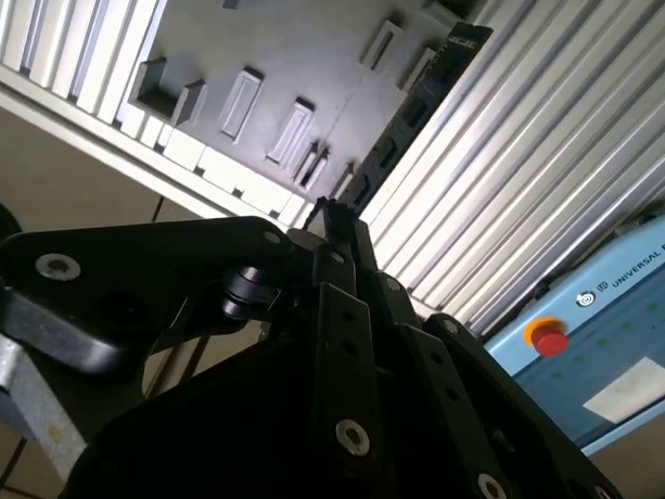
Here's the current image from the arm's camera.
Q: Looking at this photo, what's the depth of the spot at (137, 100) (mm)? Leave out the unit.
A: 318
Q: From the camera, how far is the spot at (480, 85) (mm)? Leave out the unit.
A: 351
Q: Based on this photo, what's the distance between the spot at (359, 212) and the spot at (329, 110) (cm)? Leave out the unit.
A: 22.0
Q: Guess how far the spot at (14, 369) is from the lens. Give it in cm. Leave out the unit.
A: 6.8
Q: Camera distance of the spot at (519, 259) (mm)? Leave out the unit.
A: 425
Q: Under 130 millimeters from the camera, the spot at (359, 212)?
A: No
